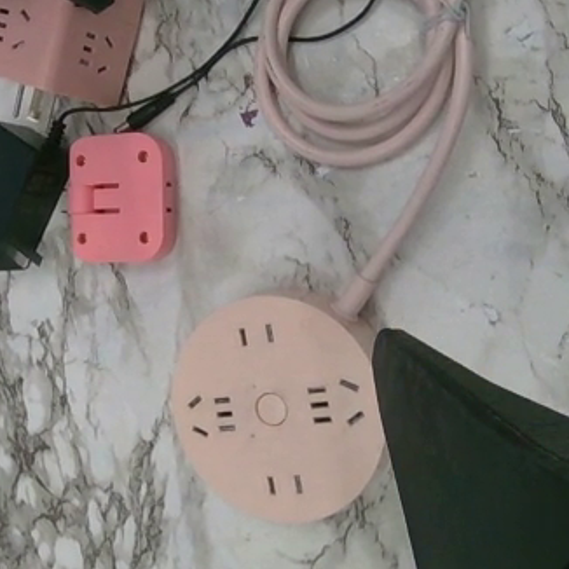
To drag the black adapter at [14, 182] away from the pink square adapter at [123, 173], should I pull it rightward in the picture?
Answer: no
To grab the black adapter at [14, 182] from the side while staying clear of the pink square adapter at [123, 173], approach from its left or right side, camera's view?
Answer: left
